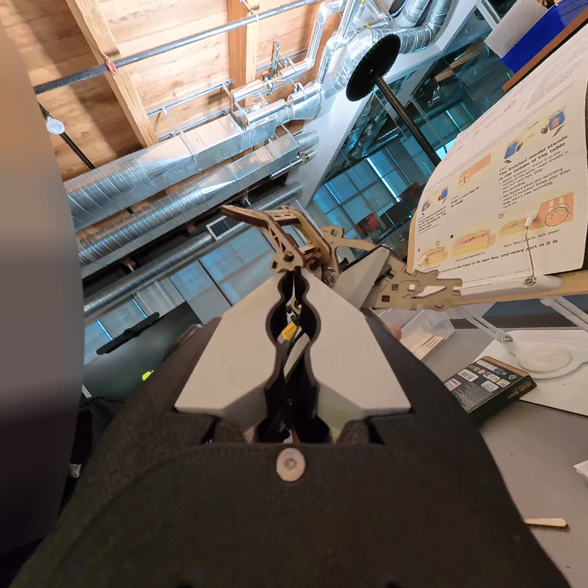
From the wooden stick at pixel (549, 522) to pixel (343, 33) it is 366.5 cm.
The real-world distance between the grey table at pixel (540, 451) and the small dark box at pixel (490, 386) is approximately 10.2 cm.
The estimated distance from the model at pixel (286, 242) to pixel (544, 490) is 38.4 cm.
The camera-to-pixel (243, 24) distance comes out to 200.1 cm.
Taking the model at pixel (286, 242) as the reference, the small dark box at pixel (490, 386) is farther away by 27.0 cm.
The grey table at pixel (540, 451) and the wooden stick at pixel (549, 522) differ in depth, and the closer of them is the wooden stick.
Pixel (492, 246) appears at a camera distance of 35.6 cm.
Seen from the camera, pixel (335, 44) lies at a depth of 256.9 cm.
